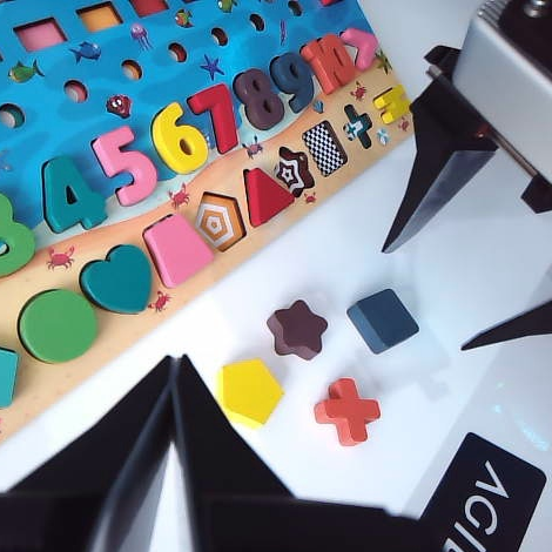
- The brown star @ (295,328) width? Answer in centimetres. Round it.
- That'd be about 3 centimetres.
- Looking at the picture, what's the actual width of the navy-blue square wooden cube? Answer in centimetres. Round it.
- My estimate is 3 centimetres.
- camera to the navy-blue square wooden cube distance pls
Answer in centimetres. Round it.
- 34 centimetres from the camera.
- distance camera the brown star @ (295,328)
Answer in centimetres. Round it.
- Approximately 30 centimetres.
